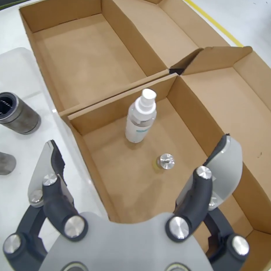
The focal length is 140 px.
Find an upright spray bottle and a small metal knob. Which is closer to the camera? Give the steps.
Upright spray bottle: at (140, 117), depth: about 17.7 cm
Small metal knob: at (165, 161), depth: about 21.8 cm
Depths: 17.7 < 21.8
Closer to the camera: upright spray bottle
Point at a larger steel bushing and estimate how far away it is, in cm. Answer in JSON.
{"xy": [13, 113], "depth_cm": 20.7}
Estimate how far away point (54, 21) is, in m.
0.357
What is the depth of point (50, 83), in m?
0.257
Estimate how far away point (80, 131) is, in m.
0.255
